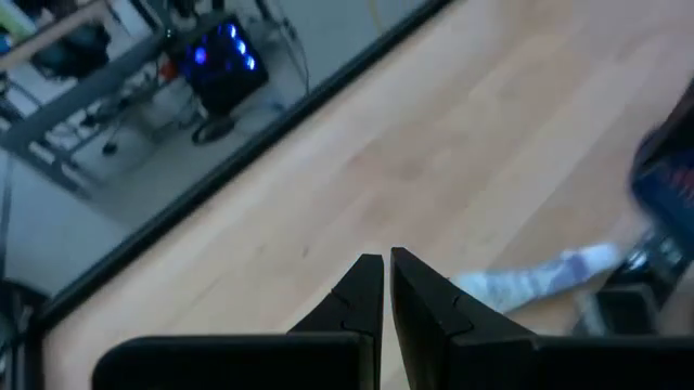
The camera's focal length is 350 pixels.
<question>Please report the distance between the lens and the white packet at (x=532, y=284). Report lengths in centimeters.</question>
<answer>~23.5 centimeters.</answer>
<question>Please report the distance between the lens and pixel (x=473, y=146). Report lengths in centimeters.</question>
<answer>~34.3 centimeters.</answer>
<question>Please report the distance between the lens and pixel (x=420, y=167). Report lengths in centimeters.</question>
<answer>~34.9 centimeters.</answer>
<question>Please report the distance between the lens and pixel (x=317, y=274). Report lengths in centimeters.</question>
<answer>~31.1 centimeters.</answer>
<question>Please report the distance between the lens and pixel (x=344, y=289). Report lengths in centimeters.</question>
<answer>~7.6 centimeters.</answer>
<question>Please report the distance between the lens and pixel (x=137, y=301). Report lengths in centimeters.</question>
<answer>~36.2 centimeters.</answer>
